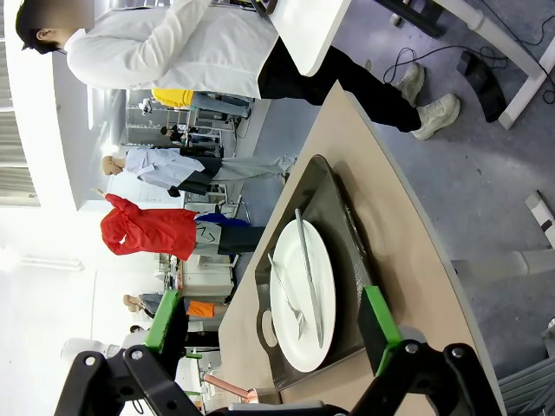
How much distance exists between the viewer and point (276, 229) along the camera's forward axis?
2.137 ft

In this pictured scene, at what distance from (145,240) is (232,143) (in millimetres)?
2587

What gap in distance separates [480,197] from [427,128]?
0.392m

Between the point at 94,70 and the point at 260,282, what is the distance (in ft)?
2.525

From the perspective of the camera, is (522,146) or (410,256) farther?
(522,146)

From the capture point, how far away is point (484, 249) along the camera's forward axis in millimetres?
1004

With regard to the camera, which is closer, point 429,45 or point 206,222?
point 429,45

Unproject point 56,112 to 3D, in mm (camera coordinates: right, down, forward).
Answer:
(-2461, -1125, 2743)

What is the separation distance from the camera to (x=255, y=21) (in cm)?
86.7

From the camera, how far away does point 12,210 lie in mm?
3964

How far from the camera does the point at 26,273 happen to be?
429.5 cm

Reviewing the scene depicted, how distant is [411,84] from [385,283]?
1.299 m

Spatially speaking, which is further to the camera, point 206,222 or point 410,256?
point 206,222

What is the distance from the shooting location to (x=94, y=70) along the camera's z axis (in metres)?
0.748

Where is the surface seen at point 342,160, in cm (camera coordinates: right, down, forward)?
(9.5, -7.9, 45.9)

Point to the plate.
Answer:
[303,290]

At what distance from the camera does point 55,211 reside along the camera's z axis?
4.117m

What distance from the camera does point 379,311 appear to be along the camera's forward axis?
0.368ft
